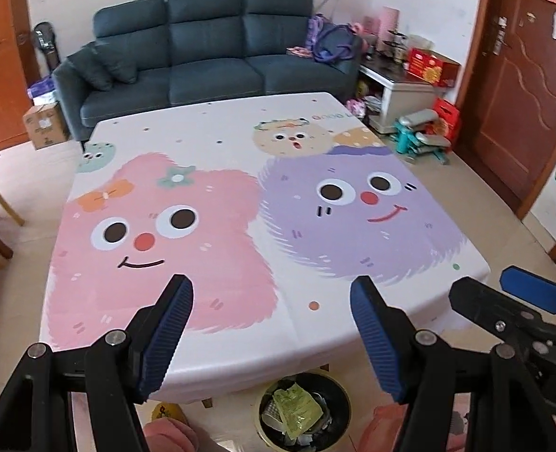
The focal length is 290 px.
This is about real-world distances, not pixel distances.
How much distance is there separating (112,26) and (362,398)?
108.48 inches

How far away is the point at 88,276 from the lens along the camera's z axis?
14.54 inches

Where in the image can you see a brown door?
[533,44]

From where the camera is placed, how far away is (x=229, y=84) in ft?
5.984

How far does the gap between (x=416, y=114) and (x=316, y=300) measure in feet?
7.167

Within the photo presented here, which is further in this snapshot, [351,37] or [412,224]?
[351,37]

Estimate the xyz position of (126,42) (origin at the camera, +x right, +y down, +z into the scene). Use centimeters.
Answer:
(-116.7, -138.4, 169.1)

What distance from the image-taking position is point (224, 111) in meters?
0.726

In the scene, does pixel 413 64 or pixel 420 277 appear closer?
pixel 420 277

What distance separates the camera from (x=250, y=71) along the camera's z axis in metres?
1.896

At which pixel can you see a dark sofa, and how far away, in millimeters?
[209,53], 2010 millimeters

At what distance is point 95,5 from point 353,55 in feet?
7.762

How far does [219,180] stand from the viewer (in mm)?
534

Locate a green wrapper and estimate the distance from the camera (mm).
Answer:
[296,407], 755 mm

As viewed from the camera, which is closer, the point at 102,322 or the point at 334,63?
the point at 102,322

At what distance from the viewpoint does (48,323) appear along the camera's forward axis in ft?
1.001

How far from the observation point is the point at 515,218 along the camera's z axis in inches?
65.31

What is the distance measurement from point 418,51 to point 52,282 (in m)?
2.677

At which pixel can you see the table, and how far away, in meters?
[233, 167], 0.561 meters

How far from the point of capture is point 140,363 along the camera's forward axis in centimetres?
6.6

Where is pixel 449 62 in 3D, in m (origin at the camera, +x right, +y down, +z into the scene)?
(1.400, -1.283, 1.785)
